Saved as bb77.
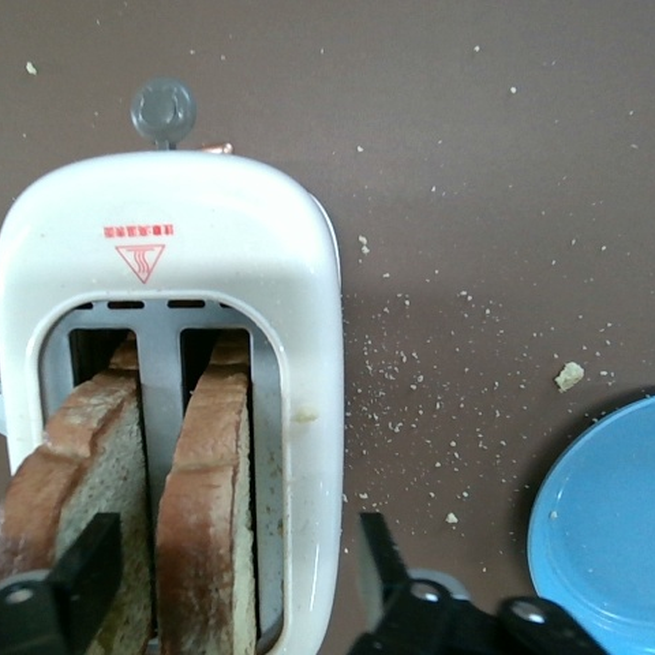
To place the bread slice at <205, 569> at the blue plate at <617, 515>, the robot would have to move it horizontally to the right in the image.
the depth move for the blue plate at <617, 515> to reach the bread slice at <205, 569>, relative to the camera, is closer
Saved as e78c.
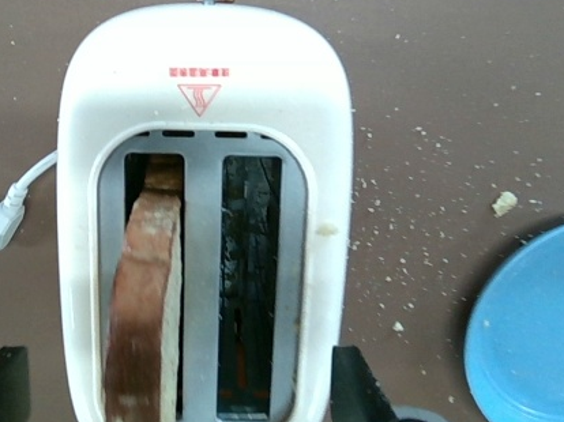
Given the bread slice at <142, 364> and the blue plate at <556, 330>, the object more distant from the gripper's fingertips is the blue plate.
